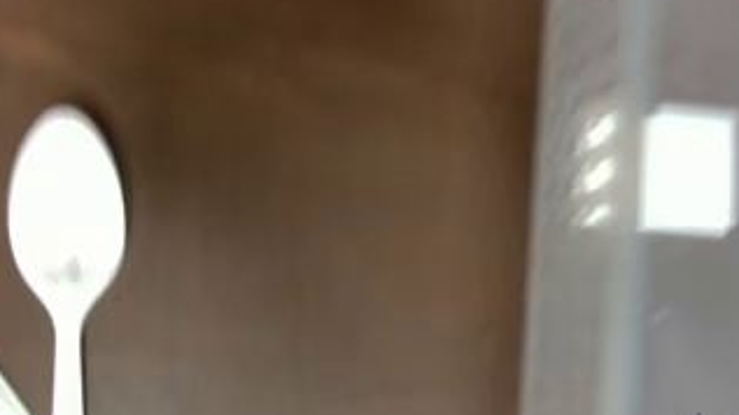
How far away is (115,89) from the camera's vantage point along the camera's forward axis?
263 mm

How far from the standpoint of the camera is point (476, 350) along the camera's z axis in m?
0.283

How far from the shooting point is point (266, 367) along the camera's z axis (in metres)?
0.267

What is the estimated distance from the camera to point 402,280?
27.9 centimetres

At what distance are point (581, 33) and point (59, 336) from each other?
212mm

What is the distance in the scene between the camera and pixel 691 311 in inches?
11.78

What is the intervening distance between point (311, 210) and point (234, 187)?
0.029 m

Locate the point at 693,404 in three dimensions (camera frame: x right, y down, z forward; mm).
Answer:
(123, 75, 297)

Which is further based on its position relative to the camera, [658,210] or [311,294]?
[658,210]

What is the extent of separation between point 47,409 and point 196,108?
11.6 cm

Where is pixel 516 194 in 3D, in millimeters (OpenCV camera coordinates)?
(55, -5, 290)

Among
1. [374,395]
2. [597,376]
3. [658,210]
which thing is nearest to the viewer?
[597,376]

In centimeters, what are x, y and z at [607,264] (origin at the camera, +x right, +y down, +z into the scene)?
(7.0, 1.7, 22.9)

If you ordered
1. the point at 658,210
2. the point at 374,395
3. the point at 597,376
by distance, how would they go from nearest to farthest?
the point at 597,376 < the point at 374,395 < the point at 658,210

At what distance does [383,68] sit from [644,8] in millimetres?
94

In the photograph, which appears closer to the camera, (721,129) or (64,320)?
(64,320)

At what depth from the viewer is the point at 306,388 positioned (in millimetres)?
269

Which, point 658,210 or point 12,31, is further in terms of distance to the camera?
point 658,210

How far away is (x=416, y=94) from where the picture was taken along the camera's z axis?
28.5 cm

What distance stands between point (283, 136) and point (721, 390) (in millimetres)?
194

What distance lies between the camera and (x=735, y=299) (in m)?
0.303

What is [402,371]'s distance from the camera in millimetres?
277

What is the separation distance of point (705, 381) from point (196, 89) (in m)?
0.221
